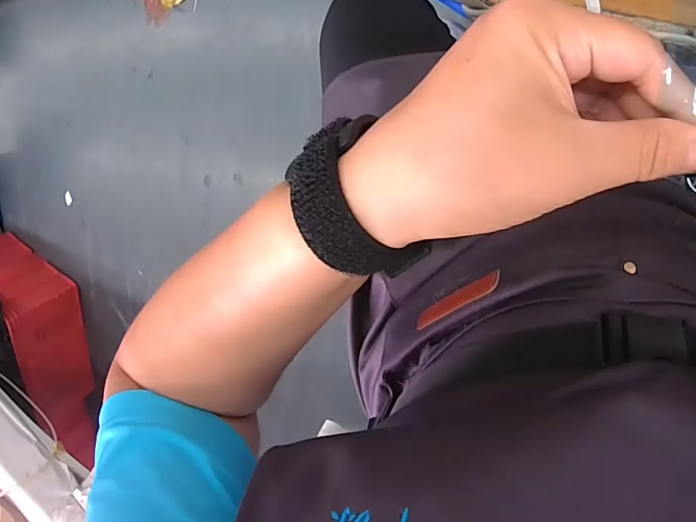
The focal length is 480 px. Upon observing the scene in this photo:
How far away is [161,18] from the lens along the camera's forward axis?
122.5 centimetres

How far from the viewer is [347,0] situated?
1.584 feet

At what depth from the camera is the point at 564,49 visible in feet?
0.394

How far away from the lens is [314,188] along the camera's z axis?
0.159 m

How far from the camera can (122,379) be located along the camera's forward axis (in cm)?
25.8

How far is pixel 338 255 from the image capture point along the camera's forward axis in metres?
0.163

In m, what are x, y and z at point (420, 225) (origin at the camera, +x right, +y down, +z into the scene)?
(0.023, -0.011, 0.148)

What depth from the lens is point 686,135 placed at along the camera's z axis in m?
0.118

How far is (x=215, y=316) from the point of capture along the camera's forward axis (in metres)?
0.203

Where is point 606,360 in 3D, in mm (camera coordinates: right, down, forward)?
(130, 54, 217)

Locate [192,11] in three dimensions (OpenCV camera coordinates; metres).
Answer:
(-0.487, -0.668, 1.172)

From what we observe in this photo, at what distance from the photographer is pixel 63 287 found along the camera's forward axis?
5.722 ft
